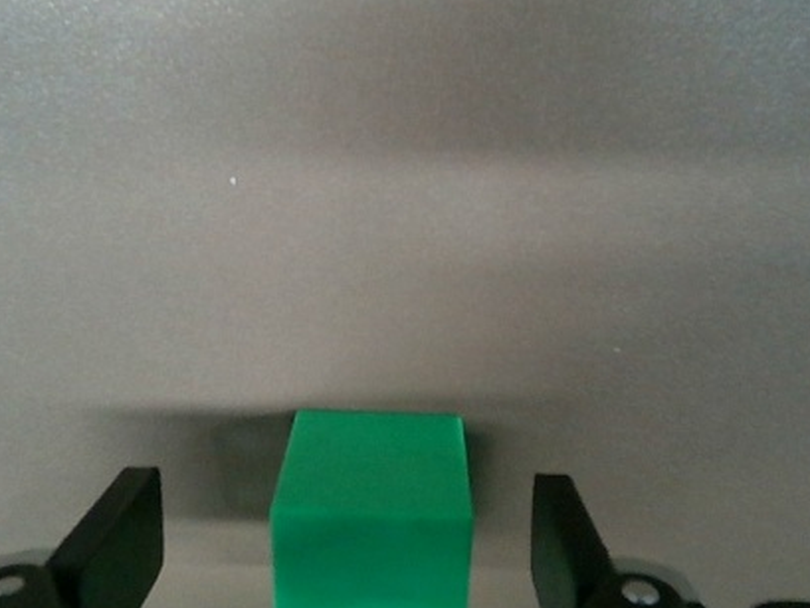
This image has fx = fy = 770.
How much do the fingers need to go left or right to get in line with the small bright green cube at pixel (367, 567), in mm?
6 mm to the right
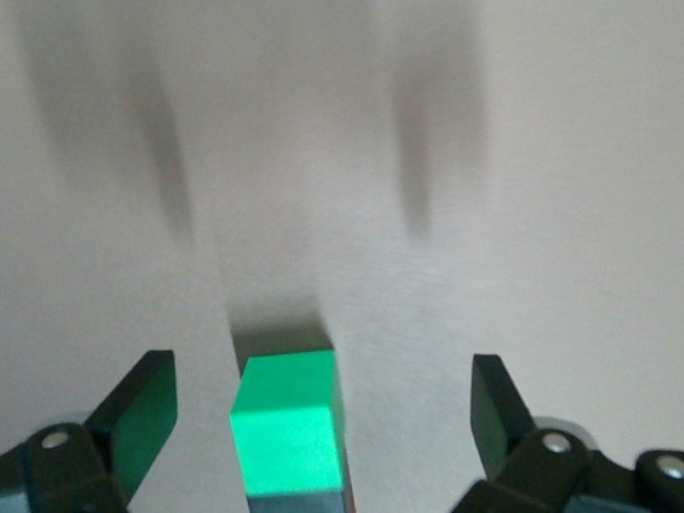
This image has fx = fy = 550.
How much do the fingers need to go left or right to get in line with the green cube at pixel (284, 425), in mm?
15 mm to the left
